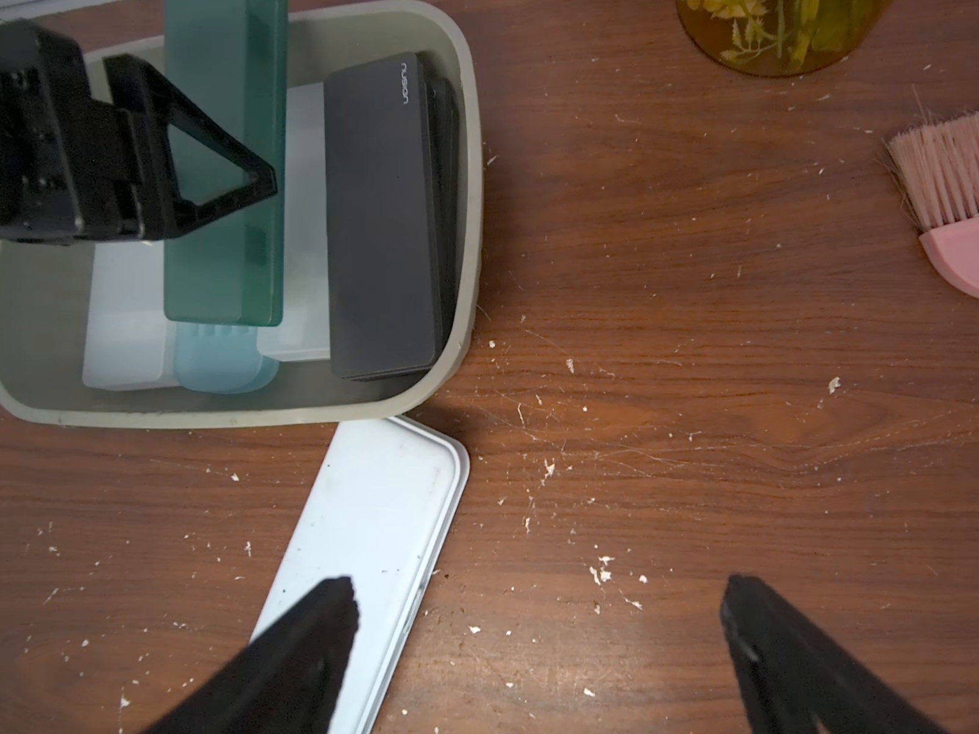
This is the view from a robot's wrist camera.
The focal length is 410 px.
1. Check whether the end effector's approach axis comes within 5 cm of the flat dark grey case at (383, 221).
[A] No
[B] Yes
A
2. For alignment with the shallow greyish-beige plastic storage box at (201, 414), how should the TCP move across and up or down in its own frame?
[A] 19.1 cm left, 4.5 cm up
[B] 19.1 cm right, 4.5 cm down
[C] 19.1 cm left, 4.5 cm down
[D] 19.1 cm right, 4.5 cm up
C
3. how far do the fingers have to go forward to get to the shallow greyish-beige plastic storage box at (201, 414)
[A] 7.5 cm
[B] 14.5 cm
B
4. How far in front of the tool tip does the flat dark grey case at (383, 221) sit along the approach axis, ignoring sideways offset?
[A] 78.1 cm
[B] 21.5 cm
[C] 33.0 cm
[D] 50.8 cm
B
